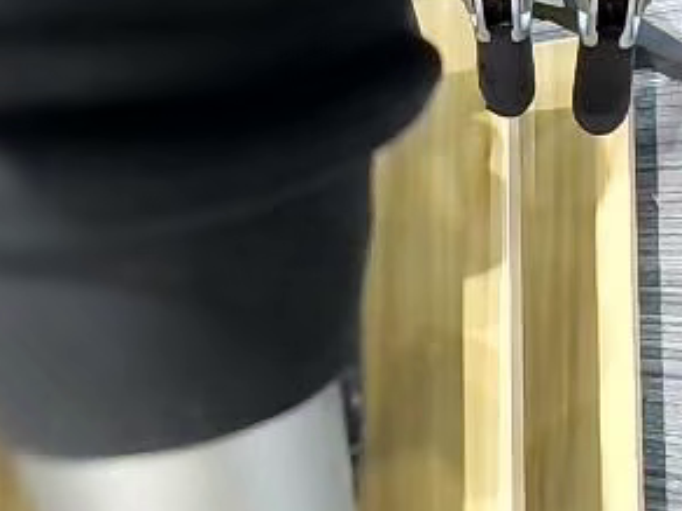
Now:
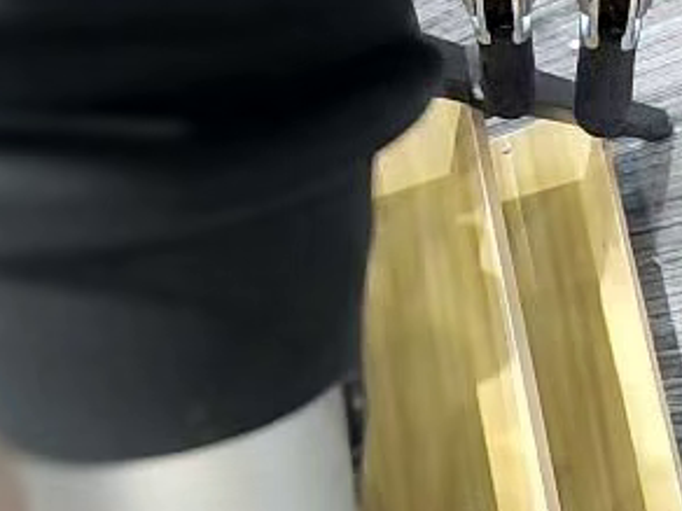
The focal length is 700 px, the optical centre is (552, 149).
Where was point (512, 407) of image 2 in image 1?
[494, 305]
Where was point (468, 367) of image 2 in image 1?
[458, 263]
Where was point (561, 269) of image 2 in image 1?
[562, 188]
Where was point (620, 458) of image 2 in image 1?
[584, 375]
